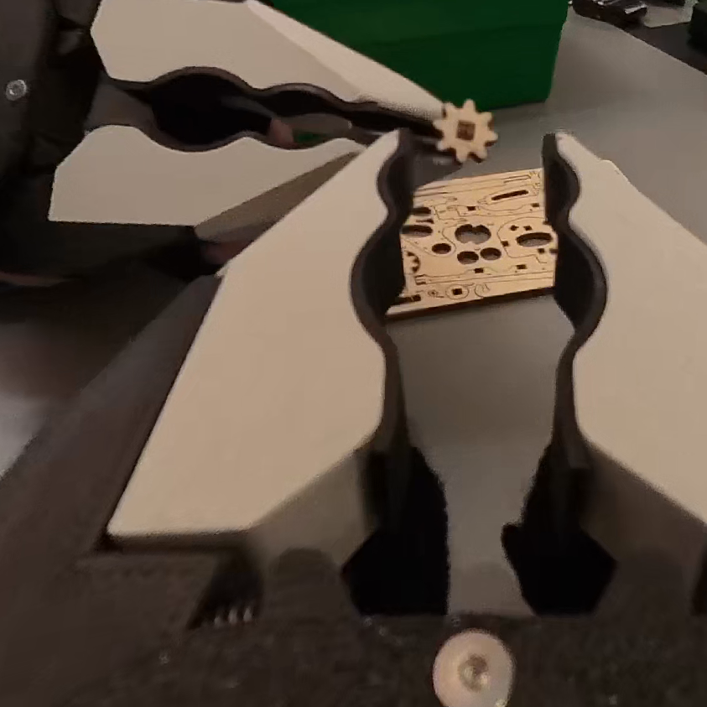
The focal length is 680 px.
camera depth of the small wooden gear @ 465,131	14.7 cm.
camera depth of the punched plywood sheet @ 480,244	28.3 cm.
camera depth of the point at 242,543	7.1 cm.
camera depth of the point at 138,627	6.7 cm.
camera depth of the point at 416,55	34.3 cm.
